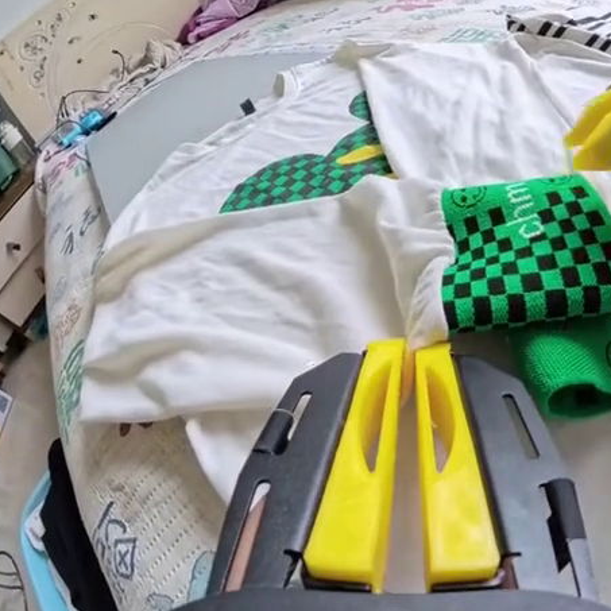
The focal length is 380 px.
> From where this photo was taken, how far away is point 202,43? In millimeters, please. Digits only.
1331
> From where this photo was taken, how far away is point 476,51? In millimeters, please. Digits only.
362
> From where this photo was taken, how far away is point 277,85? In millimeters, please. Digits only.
505
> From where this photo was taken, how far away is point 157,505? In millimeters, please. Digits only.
211
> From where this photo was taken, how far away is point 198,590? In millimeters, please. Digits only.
165
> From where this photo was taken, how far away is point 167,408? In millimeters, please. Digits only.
218
